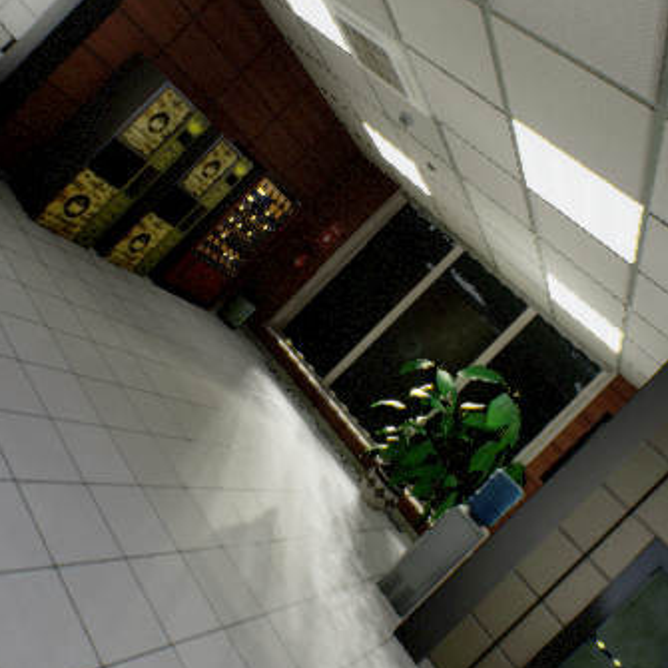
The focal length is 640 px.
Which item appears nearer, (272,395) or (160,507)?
(160,507)

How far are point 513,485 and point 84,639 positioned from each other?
4.05m

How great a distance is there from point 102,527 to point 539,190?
3590 mm

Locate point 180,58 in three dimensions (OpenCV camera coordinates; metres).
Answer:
(-1.69, -3.04, 6.72)

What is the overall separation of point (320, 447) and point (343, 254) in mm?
3059

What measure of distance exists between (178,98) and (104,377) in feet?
9.81

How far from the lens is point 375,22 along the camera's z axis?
436cm

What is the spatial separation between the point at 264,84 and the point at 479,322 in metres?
4.30

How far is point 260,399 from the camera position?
25.6 feet

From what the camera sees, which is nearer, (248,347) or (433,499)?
(433,499)

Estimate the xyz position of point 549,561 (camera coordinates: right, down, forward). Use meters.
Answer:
(1.73, 1.79, 5.36)

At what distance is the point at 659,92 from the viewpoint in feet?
8.05

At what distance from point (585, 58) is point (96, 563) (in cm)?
331

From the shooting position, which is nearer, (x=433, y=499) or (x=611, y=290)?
(x=611, y=290)

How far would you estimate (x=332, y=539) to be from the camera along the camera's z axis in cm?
617

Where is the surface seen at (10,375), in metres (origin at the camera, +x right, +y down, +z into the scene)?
(-1.96, 0.23, 3.94)

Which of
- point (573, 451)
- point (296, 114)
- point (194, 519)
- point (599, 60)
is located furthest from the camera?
point (296, 114)

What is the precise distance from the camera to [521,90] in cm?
341

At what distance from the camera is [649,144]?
283cm

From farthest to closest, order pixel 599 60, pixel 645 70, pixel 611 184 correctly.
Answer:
pixel 611 184, pixel 599 60, pixel 645 70

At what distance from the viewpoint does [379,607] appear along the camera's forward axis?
5.84 m

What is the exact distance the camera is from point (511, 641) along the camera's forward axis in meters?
5.34

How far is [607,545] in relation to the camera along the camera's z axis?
5.23 m
